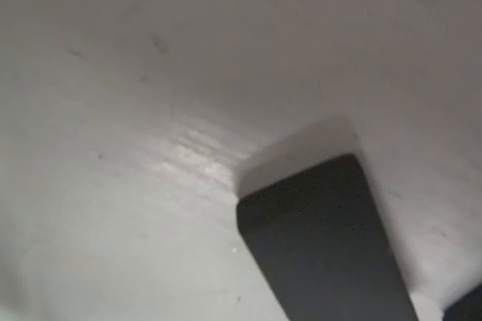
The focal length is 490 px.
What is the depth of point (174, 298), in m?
0.106
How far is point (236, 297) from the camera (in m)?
0.108
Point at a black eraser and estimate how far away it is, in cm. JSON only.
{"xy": [310, 224], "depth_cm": 9.0}
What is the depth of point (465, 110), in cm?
9.2
